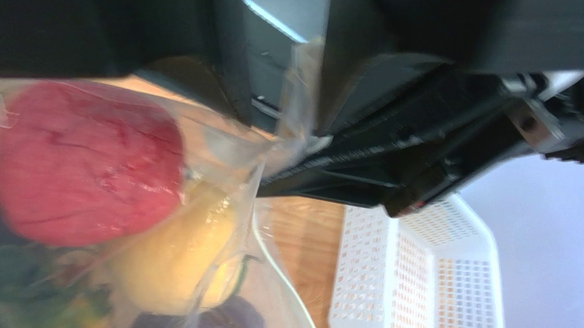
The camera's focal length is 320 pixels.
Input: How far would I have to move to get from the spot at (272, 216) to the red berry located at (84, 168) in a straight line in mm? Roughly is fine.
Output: Approx. 268 millimetres.
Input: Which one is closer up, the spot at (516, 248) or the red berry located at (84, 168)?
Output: The red berry located at (84, 168).
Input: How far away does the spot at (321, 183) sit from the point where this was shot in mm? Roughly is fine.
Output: Approx. 177 millimetres.
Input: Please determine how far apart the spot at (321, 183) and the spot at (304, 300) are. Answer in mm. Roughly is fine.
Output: Approx. 245 millimetres.
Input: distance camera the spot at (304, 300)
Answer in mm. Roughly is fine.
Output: Approx. 371 millimetres.
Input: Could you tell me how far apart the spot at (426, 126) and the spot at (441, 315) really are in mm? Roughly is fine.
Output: Approx. 544 millimetres.
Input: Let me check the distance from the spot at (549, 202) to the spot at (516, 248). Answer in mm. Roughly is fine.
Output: Approx. 118 millimetres.
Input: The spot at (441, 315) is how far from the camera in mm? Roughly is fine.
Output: Approx. 555 millimetres.
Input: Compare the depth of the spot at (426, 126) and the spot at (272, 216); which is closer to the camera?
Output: The spot at (426, 126).
